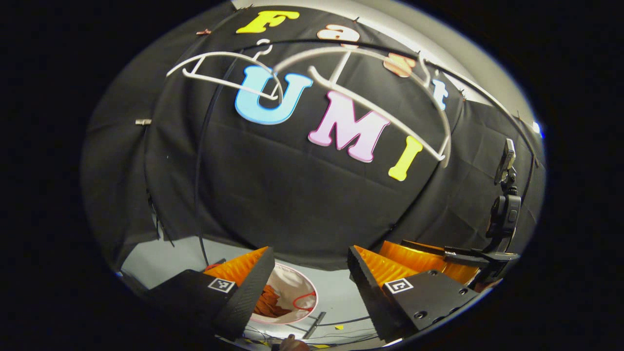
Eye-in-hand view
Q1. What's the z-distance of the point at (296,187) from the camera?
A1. ~0.719 m.

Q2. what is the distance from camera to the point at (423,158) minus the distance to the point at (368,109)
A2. ~0.106 m.

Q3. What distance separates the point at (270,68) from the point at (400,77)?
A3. ~0.658 m.

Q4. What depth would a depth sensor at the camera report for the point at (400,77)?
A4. ~0.570 m.

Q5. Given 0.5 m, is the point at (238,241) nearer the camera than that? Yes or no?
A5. No.

